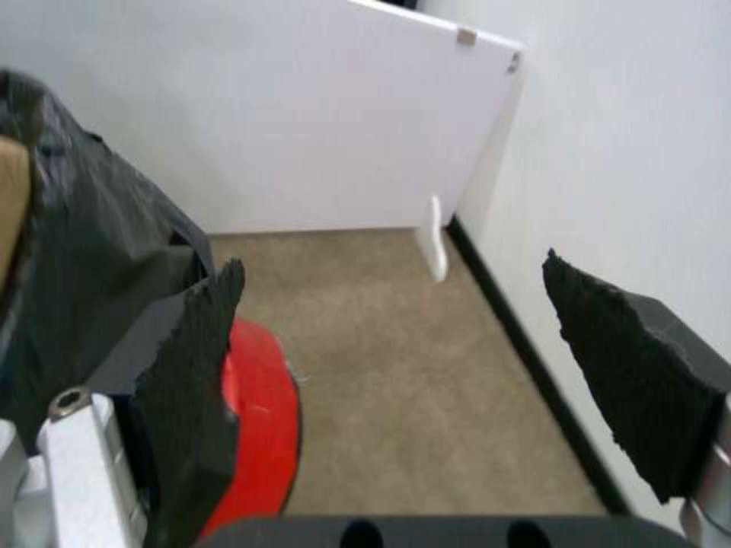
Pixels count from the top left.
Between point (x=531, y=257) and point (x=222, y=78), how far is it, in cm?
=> 72.9 centimetres.
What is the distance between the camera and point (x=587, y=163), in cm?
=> 75.5 centimetres.
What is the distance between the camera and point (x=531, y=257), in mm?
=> 896 millimetres.
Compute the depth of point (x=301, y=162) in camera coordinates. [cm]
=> 78.2 centimetres.
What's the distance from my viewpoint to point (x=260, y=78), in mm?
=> 649 millimetres.
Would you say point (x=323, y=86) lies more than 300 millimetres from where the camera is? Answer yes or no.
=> Yes.
